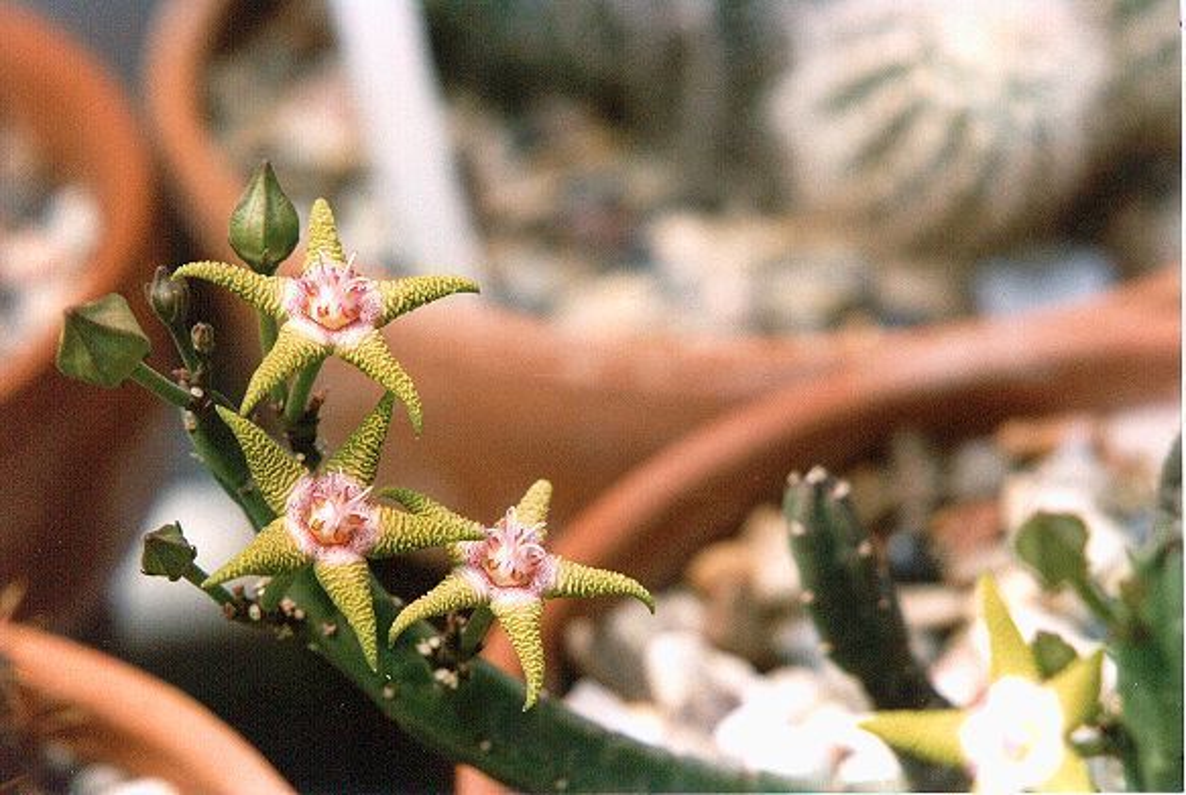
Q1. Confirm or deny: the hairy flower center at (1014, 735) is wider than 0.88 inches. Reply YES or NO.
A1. NO

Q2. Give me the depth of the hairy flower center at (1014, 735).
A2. 8.9 inches

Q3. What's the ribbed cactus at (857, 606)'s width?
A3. 0.3 inches

